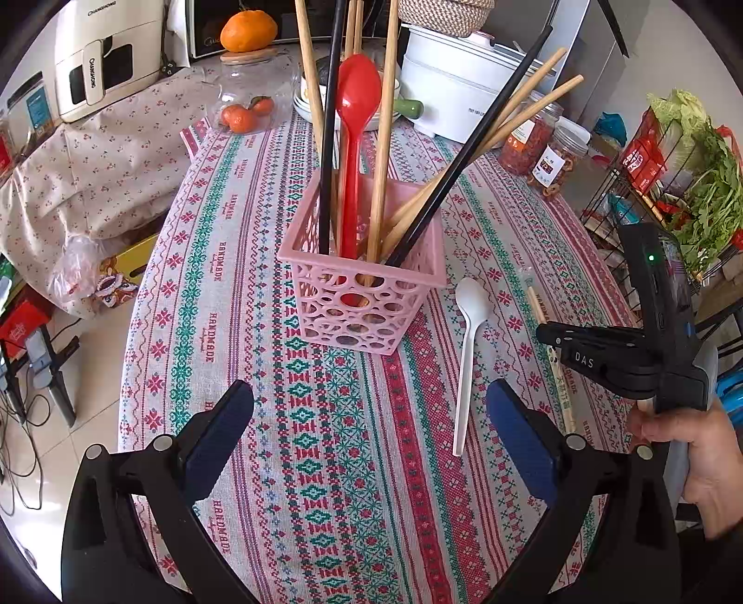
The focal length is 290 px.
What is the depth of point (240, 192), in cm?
27.2
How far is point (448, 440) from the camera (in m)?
0.18
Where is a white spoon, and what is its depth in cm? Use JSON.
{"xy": [473, 303], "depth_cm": 23.0}
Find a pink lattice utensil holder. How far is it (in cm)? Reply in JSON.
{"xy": [375, 325], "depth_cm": 17.5}
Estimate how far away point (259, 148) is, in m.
0.32
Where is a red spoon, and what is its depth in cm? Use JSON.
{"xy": [360, 84], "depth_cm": 11.9}
